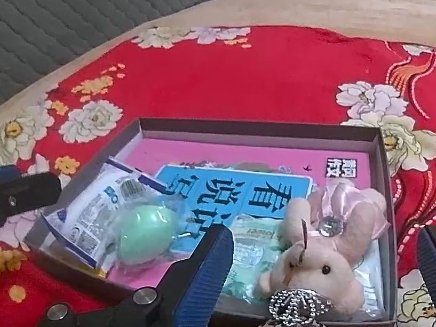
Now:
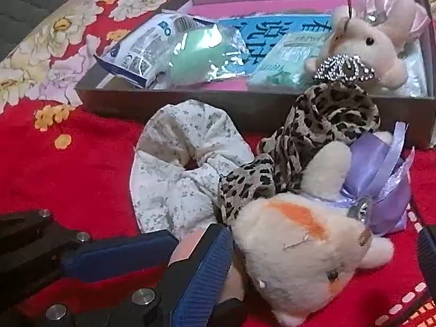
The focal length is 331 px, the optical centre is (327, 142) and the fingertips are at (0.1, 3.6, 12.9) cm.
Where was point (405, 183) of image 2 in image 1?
out of view
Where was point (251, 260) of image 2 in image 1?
out of view
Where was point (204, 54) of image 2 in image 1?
[153, 235]
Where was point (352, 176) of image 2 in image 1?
out of view
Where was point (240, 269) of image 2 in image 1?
out of view
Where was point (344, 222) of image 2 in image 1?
out of view
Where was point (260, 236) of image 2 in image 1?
out of view
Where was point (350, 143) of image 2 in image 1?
out of view
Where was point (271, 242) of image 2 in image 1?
out of view
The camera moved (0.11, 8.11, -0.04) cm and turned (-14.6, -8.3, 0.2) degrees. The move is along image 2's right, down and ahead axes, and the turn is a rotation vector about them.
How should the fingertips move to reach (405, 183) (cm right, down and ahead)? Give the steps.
In image 1: out of view, so can't triangulate
Depth by eye ≈ 16.3 cm
Right of the camera = (x - centre x) * depth / focal length = (405 - 327) * 16.3 / 331 = 3.8 cm
Down from the camera = (y - centre y) * depth / focal length = (183 - 142) * 16.3 / 331 = 2.0 cm
From the fingertips = (right, down, depth) - fingertips = (3.8, 2.0, 16.3) - (0.1, 3.6, 12.9) = (3.7, -1.6, 3.4) cm
Would closing now pinch that exact spot? no
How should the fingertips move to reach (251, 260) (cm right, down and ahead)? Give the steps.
In image 1: out of view, so can't triangulate
Depth by eye ≈ 12.1 cm
Right of the camera ≈ -3.0 cm
Down from the camera ≈ 4.6 cm
From the fingertips = (right, down, depth) - fingertips = (-3.0, 4.6, 12.1) - (0.1, 3.6, 12.9) = (-3.1, 1.0, -0.8) cm
Would closing now pinch that exact spot? maybe
